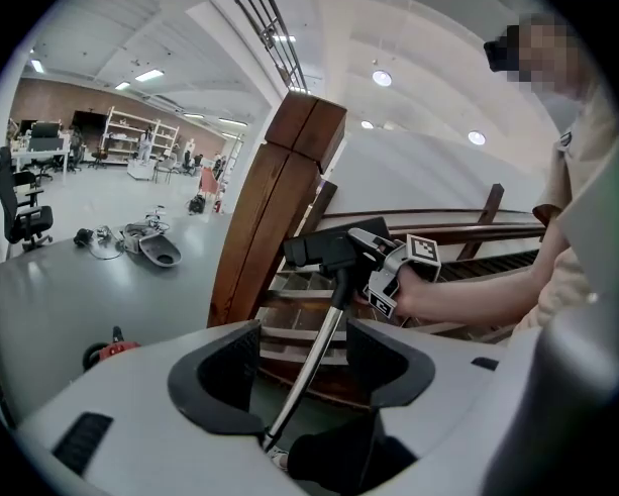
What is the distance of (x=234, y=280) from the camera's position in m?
0.425

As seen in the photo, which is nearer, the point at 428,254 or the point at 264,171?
the point at 428,254

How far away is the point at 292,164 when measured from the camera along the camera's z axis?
1.044ft

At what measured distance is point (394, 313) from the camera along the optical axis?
0.252 metres

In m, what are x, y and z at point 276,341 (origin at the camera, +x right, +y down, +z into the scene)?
(-0.134, 0.383, 0.555)

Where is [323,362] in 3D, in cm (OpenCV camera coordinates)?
(7.8, 60.4, 69.6)

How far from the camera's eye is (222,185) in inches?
128.41

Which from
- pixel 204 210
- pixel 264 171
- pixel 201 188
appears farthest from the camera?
pixel 201 188

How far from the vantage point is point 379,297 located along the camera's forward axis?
248 mm

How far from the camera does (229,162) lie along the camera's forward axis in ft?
10.280

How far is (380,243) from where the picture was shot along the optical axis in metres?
0.295

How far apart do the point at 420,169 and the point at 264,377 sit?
2.474 meters

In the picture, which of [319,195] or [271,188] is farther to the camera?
[319,195]

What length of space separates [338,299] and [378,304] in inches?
3.18

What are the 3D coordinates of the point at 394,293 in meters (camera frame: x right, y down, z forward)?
(0.153, 0.082, 0.251)

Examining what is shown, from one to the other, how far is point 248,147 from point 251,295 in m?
3.241

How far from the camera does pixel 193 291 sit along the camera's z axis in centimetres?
107.8

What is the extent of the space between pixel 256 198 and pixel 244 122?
4664mm

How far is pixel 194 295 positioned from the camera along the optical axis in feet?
3.455

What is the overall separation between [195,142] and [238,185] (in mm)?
3392

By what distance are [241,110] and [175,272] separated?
4062 mm

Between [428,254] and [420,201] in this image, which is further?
[420,201]

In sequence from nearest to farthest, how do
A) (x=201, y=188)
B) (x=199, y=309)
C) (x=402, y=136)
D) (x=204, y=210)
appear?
(x=199, y=309)
(x=402, y=136)
(x=204, y=210)
(x=201, y=188)
